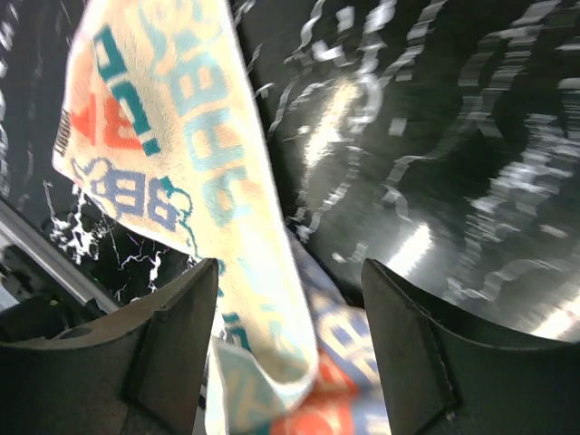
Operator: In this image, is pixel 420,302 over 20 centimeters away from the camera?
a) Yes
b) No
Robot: b
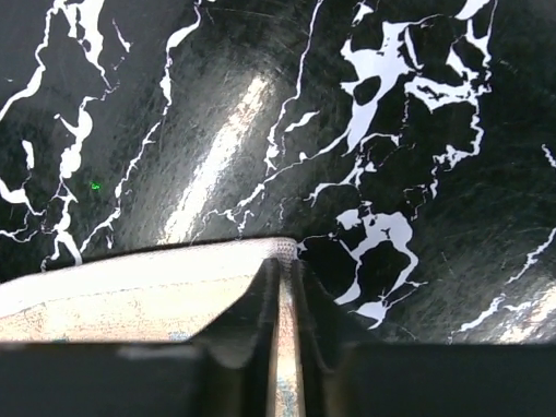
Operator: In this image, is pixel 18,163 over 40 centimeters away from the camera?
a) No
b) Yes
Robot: a
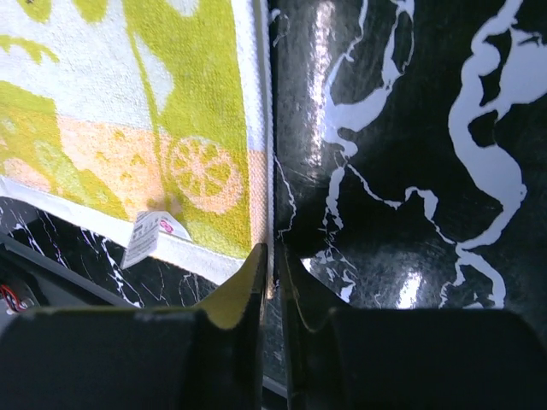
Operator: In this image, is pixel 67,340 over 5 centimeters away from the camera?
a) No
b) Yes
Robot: a
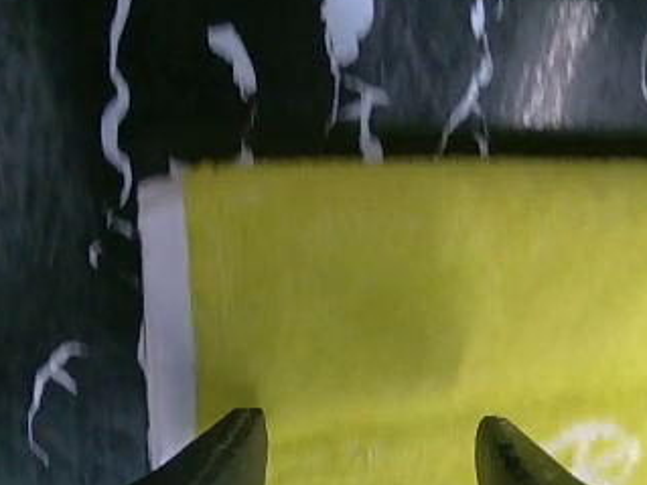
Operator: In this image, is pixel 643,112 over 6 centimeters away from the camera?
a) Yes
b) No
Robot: a
